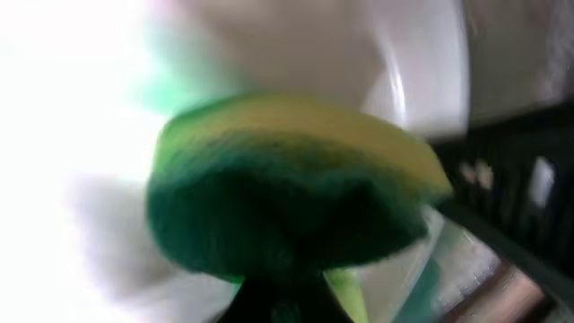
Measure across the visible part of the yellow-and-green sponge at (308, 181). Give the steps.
Real span ≈ 10.0 cm
Edges: (147, 189), (445, 176)
Span in pixels = √((445 - 147)² + (189 - 176)²) = 298 px
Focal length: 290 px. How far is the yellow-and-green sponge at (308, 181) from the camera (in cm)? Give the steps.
Depth = focal length × real span / span in pixels = 290 × 10.0 / 298 = 9.7 cm
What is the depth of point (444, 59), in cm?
11.5
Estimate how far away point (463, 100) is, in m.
0.131
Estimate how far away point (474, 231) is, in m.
0.096
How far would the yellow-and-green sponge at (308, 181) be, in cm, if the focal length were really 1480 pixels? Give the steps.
Depth = focal length × real span / span in pixels = 1480 × 10.0 / 298 = 49.7 cm
